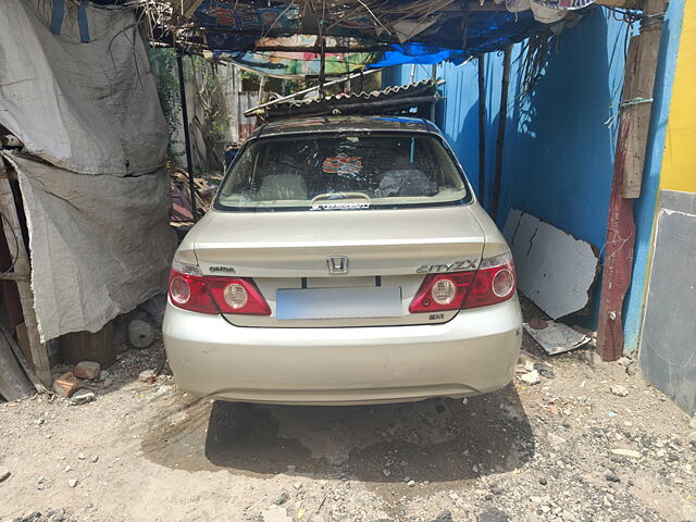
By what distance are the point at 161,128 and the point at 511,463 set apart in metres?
4.11

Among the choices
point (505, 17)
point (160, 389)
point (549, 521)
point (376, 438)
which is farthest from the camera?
point (505, 17)

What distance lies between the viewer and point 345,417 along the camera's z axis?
2986mm

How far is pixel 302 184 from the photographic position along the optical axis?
2.99m

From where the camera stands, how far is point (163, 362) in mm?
3771

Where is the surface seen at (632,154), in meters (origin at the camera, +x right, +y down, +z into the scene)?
(1.93, -0.72, 3.33)

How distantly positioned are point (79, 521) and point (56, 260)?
5.49ft

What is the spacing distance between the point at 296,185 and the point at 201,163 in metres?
13.2

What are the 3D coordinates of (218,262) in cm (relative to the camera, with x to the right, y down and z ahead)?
(-59, 1, 224)

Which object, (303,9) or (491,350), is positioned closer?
(491,350)

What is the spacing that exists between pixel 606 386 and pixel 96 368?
357 centimetres

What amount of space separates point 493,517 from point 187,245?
6.20 ft

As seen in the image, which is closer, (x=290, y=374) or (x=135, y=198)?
(x=290, y=374)

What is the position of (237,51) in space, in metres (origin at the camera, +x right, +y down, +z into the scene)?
(-1.26, -2.40, 5.62)

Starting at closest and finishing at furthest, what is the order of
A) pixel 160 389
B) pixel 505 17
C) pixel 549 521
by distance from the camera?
pixel 549 521, pixel 160 389, pixel 505 17

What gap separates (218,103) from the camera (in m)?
15.9

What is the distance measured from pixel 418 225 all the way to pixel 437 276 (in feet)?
0.98

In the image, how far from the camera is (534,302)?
4.63 m

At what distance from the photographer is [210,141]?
51.4ft

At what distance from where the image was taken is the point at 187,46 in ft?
17.9

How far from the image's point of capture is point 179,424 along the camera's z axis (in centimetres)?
301

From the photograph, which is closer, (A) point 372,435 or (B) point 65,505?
(B) point 65,505

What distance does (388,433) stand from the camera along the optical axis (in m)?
2.84
